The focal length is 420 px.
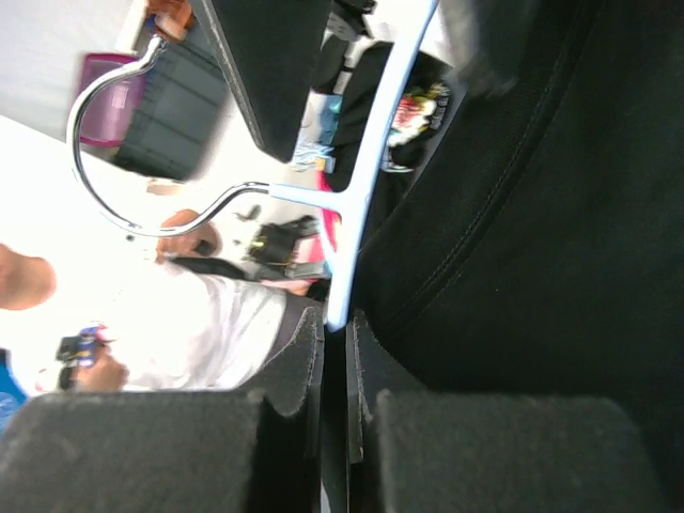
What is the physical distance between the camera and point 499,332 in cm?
14.9

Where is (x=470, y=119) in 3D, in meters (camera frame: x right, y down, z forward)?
(0.043, -0.048, 0.140)

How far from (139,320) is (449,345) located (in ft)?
3.497

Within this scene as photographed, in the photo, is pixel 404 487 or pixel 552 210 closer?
pixel 404 487

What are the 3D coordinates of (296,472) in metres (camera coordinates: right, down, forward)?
(-0.006, 0.030, 0.058)

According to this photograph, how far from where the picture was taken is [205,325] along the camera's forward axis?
1.070 meters

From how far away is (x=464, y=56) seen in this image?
74 mm

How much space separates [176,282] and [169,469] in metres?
1.143

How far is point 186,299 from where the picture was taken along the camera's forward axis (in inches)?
42.50

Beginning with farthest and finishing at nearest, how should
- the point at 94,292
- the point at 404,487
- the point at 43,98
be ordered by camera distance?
the point at 43,98 > the point at 94,292 > the point at 404,487

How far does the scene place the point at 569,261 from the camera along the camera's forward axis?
0.472 ft

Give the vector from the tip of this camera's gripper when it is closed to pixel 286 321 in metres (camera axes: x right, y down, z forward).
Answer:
(-0.148, 0.142, 0.981)

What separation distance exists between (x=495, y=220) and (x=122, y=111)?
2274mm

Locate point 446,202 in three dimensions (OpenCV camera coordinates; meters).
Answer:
(0.036, -0.020, 0.145)

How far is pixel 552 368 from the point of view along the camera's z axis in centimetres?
14.6

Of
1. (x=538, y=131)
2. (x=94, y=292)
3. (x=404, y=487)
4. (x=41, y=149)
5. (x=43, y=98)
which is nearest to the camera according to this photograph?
(x=404, y=487)

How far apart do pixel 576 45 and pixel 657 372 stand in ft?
0.371

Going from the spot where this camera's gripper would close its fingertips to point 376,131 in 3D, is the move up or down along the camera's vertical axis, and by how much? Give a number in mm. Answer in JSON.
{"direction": "up", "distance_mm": 54}

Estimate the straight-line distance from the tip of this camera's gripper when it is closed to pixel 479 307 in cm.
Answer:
5.0

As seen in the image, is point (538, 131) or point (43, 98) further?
point (43, 98)

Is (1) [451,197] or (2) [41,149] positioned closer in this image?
(1) [451,197]

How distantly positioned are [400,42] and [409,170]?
25.82 inches

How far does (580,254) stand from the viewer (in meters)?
0.143

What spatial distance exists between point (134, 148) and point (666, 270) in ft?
7.387

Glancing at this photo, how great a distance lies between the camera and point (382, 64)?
2.436ft

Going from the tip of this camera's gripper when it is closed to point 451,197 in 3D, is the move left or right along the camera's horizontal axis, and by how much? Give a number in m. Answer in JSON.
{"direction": "right", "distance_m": 0.039}

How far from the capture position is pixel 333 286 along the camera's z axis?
12.5 centimetres
